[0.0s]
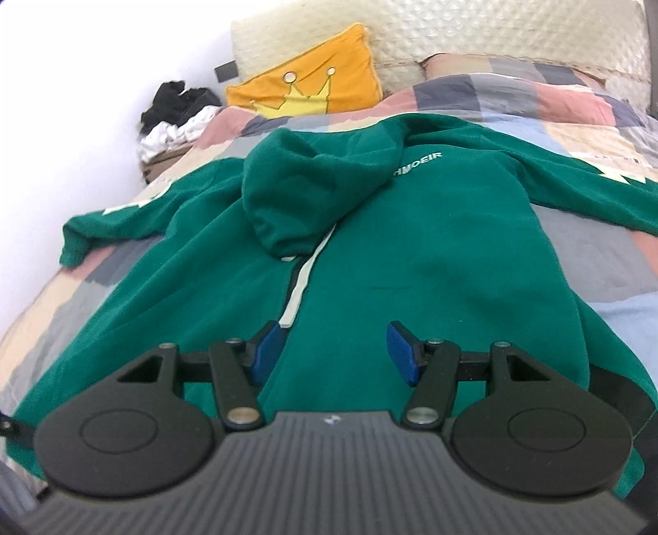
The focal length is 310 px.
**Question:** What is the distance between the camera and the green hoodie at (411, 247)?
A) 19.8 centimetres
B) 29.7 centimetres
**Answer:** B

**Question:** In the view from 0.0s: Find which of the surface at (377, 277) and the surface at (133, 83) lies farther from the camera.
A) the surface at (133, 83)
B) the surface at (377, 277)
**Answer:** A

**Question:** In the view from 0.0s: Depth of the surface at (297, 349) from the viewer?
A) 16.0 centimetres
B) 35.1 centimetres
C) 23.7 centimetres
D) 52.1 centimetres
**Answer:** C

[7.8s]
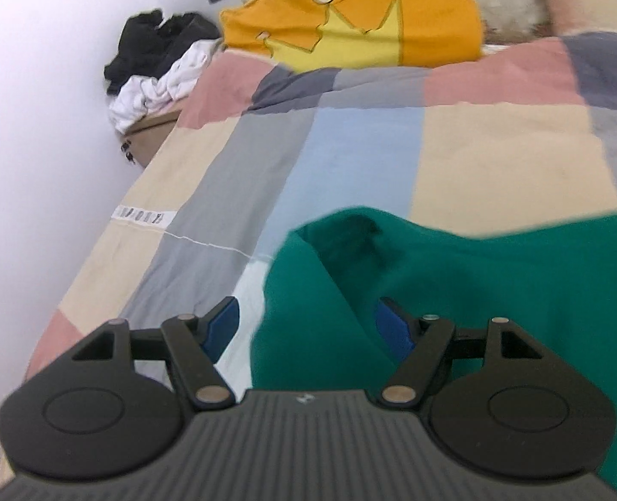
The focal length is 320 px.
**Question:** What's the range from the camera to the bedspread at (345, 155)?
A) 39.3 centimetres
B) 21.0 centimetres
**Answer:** A

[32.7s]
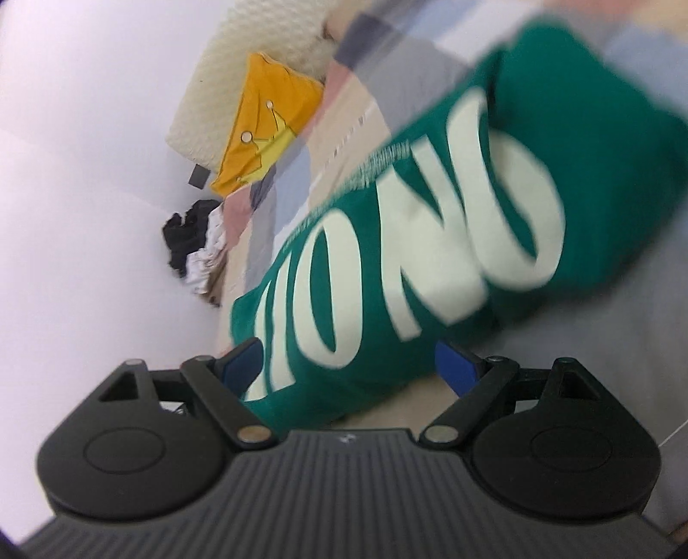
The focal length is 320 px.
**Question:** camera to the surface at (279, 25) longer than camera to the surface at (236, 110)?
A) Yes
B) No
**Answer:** B

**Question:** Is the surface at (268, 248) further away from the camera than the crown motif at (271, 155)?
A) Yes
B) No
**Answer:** B

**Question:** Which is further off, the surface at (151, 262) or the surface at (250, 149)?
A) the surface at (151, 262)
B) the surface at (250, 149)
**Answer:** A

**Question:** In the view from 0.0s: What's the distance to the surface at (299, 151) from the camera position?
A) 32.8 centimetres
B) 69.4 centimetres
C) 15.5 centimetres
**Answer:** A

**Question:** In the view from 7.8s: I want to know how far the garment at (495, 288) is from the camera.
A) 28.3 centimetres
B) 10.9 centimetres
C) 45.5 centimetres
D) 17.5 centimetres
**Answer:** D

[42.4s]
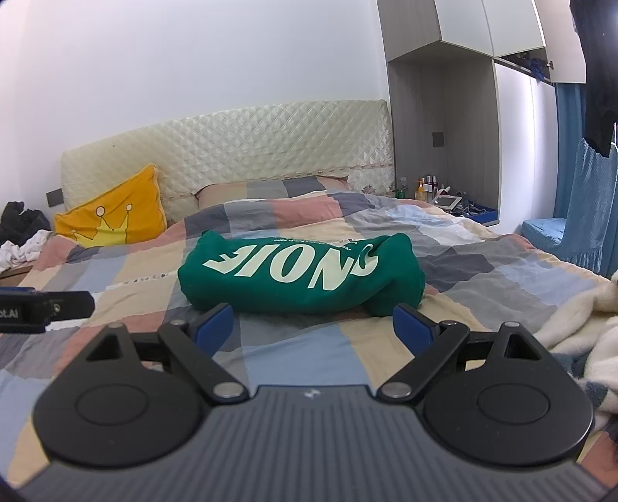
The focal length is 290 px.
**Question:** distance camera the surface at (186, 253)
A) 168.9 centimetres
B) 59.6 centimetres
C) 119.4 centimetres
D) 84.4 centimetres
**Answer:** D

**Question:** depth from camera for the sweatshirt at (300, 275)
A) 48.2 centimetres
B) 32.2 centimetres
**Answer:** A

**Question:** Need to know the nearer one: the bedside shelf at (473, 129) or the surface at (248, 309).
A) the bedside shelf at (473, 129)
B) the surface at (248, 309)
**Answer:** B

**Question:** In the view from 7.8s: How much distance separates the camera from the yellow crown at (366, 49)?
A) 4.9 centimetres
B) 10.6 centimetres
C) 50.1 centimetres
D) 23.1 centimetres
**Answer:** C

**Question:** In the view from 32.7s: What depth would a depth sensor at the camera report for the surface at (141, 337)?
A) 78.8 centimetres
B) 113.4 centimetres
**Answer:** B

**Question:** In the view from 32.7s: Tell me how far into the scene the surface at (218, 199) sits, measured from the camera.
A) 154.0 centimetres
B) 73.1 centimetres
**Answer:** A

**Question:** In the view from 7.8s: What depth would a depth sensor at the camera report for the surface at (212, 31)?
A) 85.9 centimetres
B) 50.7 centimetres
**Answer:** A

